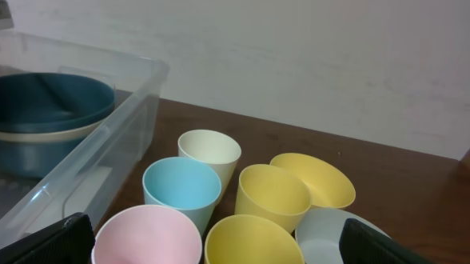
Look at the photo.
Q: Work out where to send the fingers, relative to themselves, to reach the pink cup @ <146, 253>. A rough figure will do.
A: left: 61 mm, down: 120 mm, forward: 102 mm
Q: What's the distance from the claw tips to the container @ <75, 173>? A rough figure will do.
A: ~122 mm
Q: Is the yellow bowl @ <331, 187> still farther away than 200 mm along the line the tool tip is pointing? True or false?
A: true
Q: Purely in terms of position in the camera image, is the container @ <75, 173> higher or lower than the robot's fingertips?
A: higher
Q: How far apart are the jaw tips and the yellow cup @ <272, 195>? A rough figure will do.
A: ~230 mm
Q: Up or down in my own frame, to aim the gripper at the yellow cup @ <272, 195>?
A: down
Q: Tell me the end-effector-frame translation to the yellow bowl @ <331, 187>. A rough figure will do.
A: right: 177 mm, down: 152 mm, forward: 257 mm
